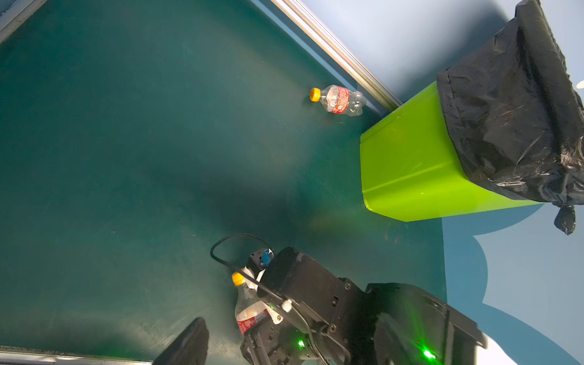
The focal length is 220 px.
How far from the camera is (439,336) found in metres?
0.15

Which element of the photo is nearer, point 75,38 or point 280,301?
point 280,301

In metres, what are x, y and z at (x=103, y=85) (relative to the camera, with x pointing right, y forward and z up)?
(-0.281, 0.328, 0.134)

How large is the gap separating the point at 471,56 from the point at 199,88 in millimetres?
517

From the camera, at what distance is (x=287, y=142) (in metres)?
0.48

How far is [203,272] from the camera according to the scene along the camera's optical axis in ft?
1.09

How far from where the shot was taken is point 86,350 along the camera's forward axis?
24.8 centimetres

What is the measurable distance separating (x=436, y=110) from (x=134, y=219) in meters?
0.57

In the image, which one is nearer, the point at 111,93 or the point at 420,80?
the point at 111,93

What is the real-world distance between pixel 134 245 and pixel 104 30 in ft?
1.04

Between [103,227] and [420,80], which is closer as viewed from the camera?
[103,227]

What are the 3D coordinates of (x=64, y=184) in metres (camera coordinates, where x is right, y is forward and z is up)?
(-0.291, 0.276, -0.002)

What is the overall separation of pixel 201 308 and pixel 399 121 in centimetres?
55.0

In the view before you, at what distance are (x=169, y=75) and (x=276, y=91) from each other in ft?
0.71

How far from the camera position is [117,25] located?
36.1 centimetres

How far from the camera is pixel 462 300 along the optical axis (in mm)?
682

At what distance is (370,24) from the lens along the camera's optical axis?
0.56 meters

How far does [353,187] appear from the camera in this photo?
0.57 meters

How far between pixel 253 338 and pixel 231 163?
0.27 metres

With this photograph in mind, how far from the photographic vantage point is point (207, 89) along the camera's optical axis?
0.42 m

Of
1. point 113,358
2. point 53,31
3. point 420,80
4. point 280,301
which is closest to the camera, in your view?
point 280,301

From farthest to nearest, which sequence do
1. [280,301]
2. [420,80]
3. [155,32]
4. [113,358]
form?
1. [420,80]
2. [155,32]
3. [113,358]
4. [280,301]

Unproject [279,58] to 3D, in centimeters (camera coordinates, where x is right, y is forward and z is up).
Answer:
(-3.2, 53.9, 28.0)
